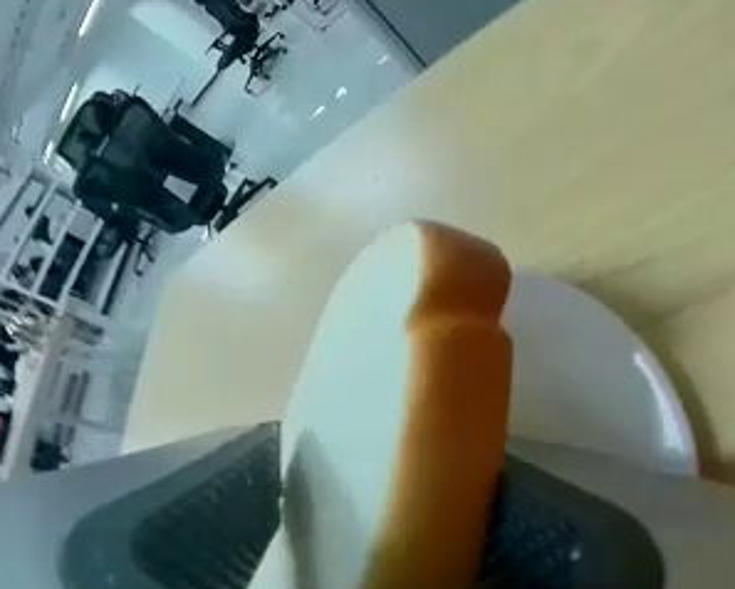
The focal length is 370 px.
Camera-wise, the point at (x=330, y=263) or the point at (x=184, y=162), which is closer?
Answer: the point at (x=330, y=263)
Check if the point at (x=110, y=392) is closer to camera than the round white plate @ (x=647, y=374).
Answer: nope
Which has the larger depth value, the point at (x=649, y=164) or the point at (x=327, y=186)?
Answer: the point at (x=327, y=186)
